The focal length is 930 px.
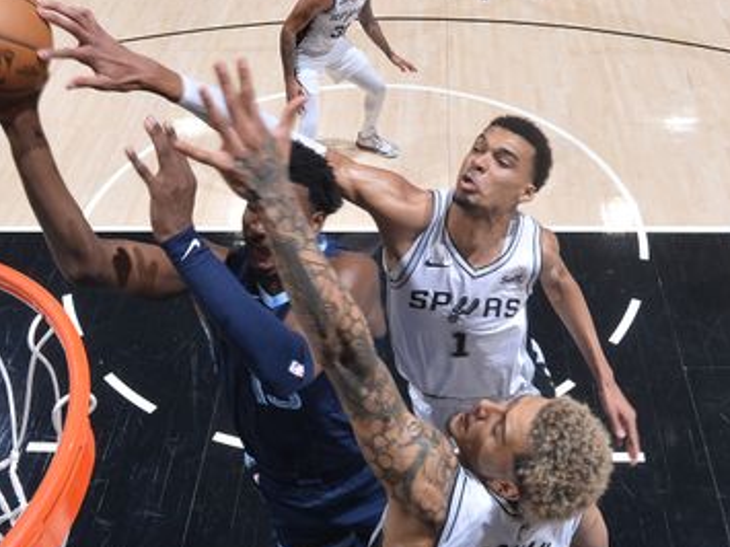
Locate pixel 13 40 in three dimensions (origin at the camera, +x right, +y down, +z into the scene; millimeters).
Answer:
(-945, -628, 2516)

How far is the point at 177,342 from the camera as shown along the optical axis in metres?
4.89

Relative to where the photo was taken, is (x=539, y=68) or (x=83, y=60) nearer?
(x=83, y=60)

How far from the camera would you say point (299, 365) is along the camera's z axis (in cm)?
241

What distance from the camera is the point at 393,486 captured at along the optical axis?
2079 millimetres

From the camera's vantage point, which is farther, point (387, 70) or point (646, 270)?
point (387, 70)

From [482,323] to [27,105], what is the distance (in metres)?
1.61

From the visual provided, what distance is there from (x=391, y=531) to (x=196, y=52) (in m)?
6.02

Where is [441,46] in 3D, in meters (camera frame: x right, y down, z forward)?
(0.62, -1.84, 7.49)

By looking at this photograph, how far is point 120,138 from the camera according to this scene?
21.6 ft

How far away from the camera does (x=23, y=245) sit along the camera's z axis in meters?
5.61

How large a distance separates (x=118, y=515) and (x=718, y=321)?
316cm

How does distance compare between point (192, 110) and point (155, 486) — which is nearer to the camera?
point (192, 110)

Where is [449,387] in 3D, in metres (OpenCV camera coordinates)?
(0.31, 0.42, 3.43)

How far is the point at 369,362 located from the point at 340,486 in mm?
1153

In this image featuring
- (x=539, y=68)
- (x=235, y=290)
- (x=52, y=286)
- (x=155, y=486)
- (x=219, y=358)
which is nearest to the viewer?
(x=235, y=290)

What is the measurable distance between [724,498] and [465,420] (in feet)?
7.48

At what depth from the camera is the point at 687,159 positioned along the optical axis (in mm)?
6099

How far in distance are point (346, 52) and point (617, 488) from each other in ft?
10.4

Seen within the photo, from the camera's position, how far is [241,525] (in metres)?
4.02

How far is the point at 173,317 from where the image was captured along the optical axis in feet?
16.5

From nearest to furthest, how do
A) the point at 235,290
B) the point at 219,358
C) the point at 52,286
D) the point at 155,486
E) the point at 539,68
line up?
the point at 235,290, the point at 219,358, the point at 155,486, the point at 52,286, the point at 539,68

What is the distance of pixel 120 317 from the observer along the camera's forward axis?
5032 millimetres
